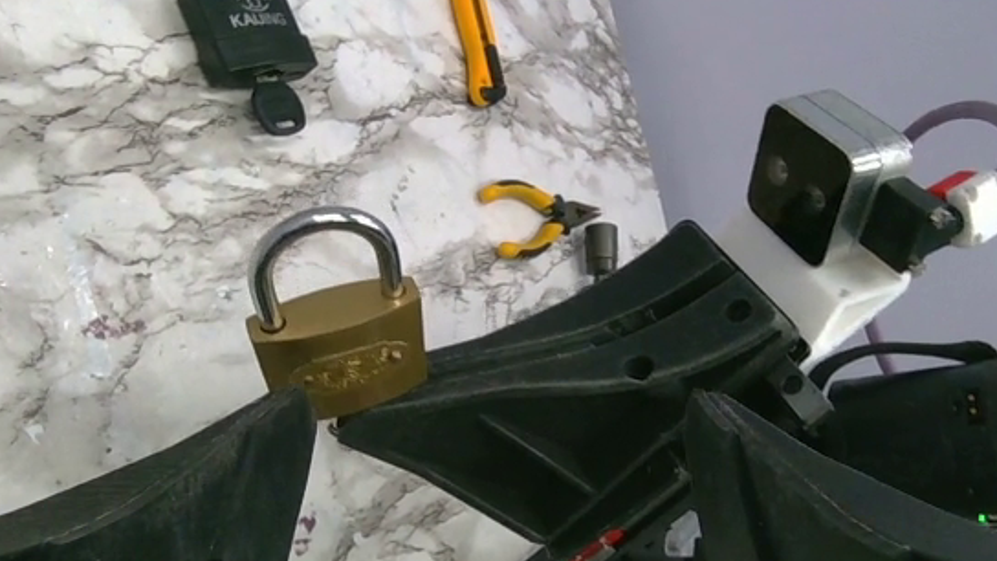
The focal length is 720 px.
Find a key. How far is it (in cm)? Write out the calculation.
Pixel: (277, 107)
Endpoints: (277, 77), (277, 134)
Size in the image = 134 - 77 = 57 px
True size ≈ 3.1 cm
Depth = focal length * true size / size in the image = 720 * 3.1 / 57 = 39.2 cm
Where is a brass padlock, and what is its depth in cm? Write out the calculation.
Pixel: (336, 343)
Endpoints: (252, 339), (412, 282)
Size in the image = sqrt((412 - 252)^2 + (339 - 282)^2) = 170 px
True size ≈ 3.9 cm
Depth = focal length * true size / size in the image = 720 * 3.9 / 170 = 16.5 cm
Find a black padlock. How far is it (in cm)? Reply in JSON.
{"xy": [246, 24], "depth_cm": 35.2}
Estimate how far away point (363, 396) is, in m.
0.175
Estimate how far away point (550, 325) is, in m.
0.210
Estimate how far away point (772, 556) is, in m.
0.099
